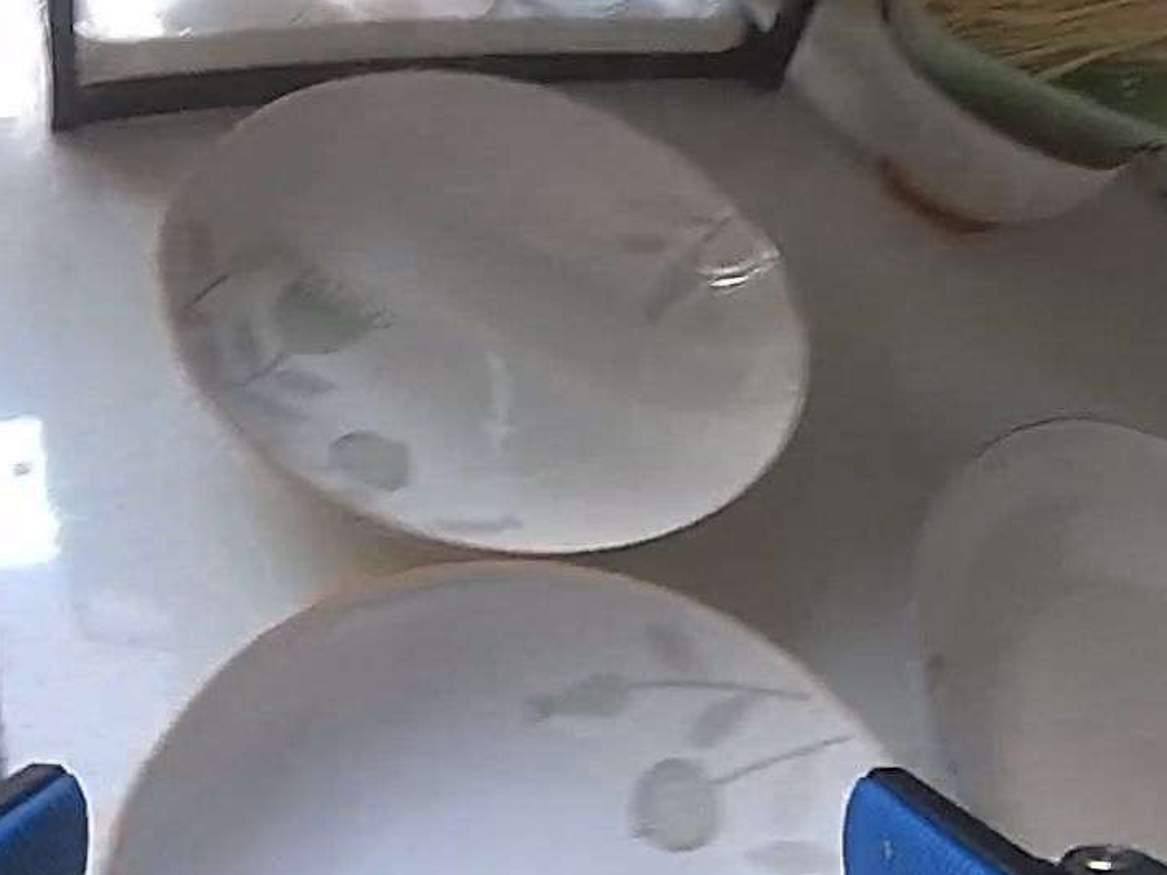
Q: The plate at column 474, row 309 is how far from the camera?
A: 37.7 cm
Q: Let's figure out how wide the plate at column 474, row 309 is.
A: 18.2 cm
